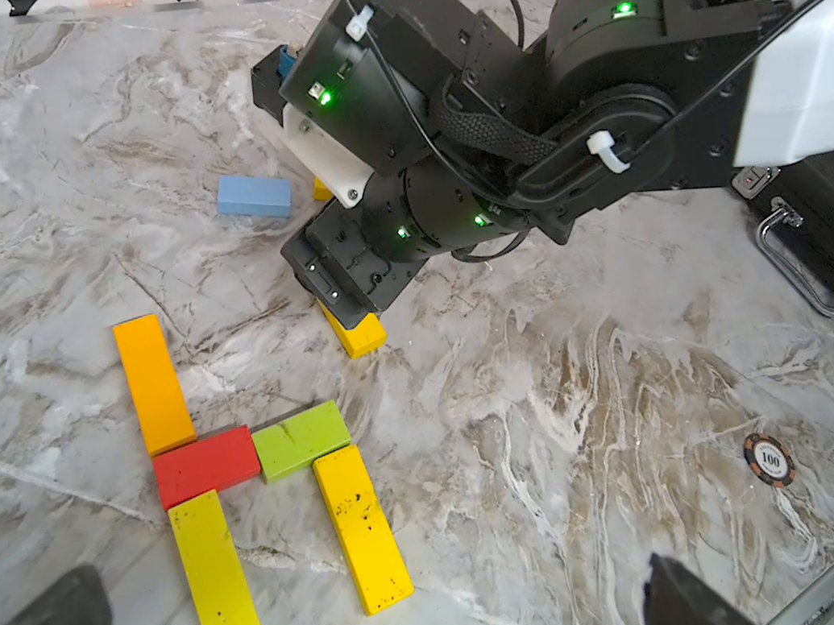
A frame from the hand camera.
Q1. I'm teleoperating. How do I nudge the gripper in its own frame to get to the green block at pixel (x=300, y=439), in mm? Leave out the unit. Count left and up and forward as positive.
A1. (47, -157, 211)

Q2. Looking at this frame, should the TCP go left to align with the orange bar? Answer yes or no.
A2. Yes.

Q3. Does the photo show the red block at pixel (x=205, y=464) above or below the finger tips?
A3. Above.

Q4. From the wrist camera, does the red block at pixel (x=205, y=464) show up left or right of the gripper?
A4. left

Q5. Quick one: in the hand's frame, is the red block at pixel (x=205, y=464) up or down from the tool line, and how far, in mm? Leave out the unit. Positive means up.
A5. -157

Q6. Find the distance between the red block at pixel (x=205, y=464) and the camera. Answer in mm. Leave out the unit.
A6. 335

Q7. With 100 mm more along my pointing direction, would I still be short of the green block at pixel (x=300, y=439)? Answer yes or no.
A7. Yes.

